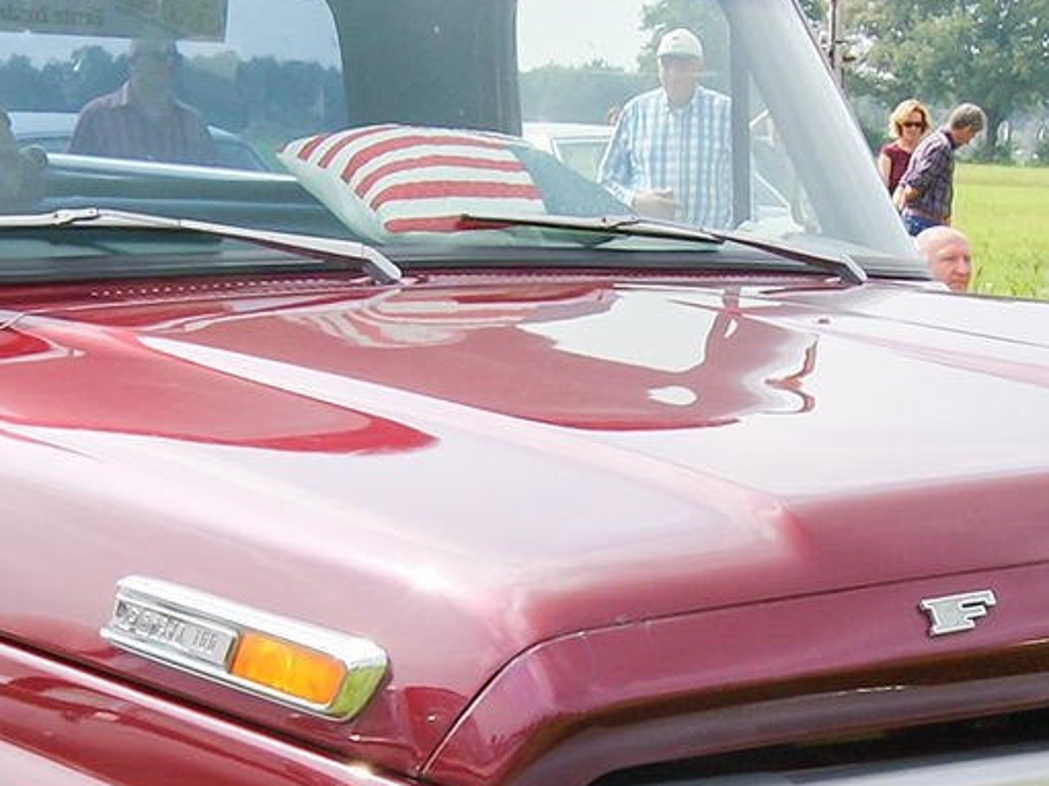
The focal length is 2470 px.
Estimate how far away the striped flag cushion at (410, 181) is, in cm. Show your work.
Edges: (301, 185), (527, 168)
True size ≈ 31.3 cm
Size in the image = sqrt((527 - 301)^2 + (185 - 168)^2) = 227 px
Distance from the camera = focal length * true size / size in the image = 2470 * 31.3 / 227 = 340.6 cm
